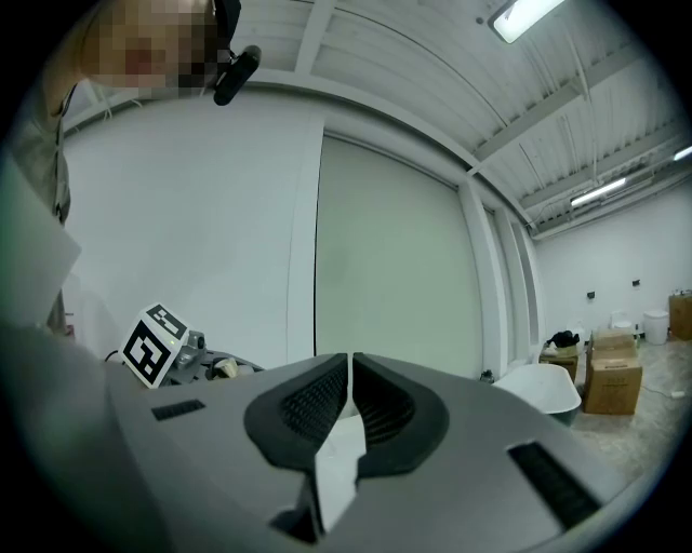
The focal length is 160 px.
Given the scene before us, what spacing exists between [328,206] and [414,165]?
1.09m

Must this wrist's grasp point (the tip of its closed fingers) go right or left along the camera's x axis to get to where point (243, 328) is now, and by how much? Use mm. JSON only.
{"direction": "left", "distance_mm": 353}

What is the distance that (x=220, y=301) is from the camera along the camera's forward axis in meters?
0.48

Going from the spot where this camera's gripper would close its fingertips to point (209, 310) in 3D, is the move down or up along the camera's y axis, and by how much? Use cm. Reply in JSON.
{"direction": "down", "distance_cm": 7.1}

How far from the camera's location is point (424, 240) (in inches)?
45.31

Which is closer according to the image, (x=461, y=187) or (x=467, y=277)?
(x=467, y=277)

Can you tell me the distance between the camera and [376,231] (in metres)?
0.98

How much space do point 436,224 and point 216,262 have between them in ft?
4.92

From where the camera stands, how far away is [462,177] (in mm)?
1475

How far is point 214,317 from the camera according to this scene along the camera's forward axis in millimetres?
459

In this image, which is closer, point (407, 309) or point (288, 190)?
point (288, 190)

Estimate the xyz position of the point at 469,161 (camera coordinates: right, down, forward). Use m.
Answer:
(1.331, -1.249, 1.341)

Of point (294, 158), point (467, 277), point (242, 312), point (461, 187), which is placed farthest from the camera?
point (461, 187)

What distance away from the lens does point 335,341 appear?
0.74 m

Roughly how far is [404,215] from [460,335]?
3.420 ft

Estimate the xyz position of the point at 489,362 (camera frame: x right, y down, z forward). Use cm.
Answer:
(136.7, 85.7, 118.7)

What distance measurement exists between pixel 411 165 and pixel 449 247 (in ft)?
2.78

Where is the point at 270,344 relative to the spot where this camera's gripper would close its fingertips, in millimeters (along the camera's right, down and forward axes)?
(-264, 189, 406)

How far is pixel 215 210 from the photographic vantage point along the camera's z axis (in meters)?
0.52

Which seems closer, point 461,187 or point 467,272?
point 467,272

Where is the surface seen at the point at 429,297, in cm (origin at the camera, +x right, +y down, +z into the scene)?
(55.6, 15.8, 105.2)

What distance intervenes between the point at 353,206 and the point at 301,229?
0.45m

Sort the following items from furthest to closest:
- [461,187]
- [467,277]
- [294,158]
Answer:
[461,187] → [467,277] → [294,158]

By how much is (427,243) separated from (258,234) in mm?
1111

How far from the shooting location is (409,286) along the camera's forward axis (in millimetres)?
992

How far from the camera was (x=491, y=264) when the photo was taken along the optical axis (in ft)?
4.24

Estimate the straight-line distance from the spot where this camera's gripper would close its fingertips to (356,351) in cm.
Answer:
74.4
